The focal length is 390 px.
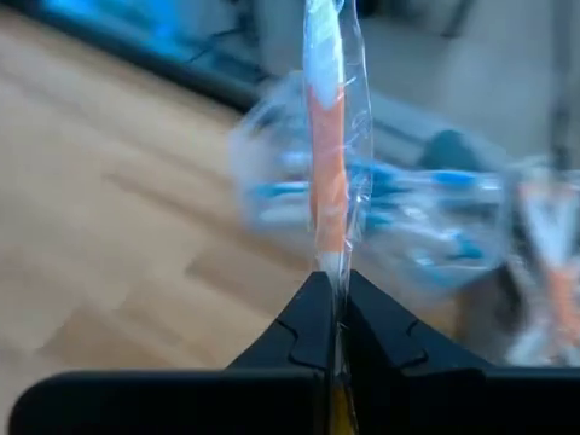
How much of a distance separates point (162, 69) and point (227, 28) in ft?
6.335

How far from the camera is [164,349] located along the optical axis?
10.15 inches

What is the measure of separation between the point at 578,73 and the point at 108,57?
3.355 metres

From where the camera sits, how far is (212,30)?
2098 mm

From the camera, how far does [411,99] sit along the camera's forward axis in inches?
83.60

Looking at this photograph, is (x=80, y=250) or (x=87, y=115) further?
(x=87, y=115)

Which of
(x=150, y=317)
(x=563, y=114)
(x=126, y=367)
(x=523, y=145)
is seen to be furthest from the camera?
(x=563, y=114)

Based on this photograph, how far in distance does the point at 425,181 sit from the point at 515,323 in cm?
11.2

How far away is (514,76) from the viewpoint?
99.25 inches

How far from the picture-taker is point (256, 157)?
34.7cm

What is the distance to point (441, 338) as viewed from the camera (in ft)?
0.216

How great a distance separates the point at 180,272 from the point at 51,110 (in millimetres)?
218

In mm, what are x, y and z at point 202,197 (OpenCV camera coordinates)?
(-75, -17, 342)

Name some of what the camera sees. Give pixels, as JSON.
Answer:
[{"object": "orange-accented toothbrush", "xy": [328, 133]}]

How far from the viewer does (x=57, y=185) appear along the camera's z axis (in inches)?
12.69

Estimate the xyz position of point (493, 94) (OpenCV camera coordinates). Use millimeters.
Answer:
(1240, -747, 2329)

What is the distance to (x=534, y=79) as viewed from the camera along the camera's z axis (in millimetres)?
2550

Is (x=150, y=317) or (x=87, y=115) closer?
(x=150, y=317)
